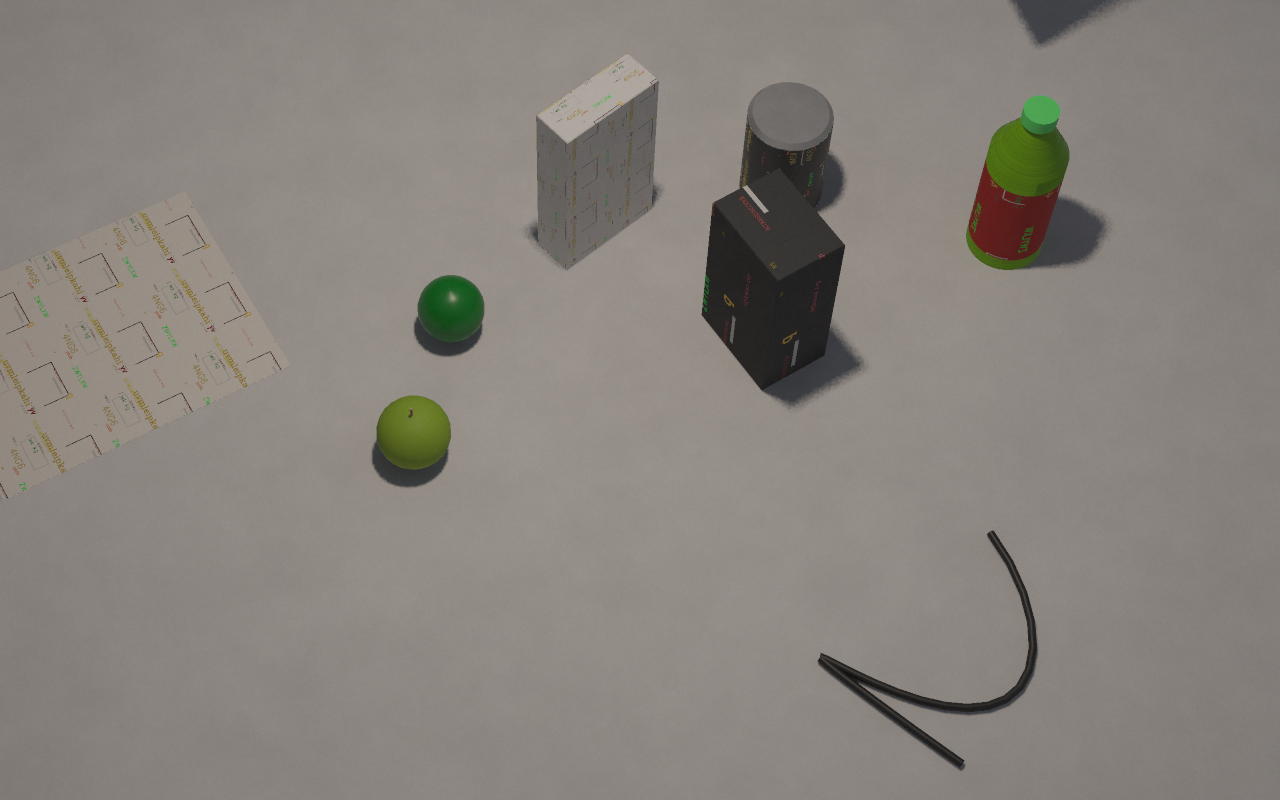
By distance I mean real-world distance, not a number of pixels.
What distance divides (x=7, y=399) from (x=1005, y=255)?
858mm

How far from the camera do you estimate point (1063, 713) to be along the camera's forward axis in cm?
171.4

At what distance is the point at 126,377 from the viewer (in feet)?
6.057

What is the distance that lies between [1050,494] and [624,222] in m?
0.439

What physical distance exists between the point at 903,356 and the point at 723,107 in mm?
306

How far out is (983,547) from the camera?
1.787 metres

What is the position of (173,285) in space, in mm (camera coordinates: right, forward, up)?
(-402, 1895, 99)

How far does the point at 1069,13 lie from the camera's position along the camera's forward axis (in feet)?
6.843

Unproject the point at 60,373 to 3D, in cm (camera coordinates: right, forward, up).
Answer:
(-48.7, 184.6, 2.2)

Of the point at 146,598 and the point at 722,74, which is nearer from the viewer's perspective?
the point at 146,598

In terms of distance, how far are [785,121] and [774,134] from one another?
0.68 inches

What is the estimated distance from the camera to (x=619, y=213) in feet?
6.277

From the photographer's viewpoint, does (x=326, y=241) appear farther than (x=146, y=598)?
Yes

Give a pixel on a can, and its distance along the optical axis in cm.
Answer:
(788, 137), 186.0 cm

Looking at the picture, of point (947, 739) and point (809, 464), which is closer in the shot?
point (947, 739)

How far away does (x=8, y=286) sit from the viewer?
1890mm

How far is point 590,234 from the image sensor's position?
1901 millimetres

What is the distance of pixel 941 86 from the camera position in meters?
2.035
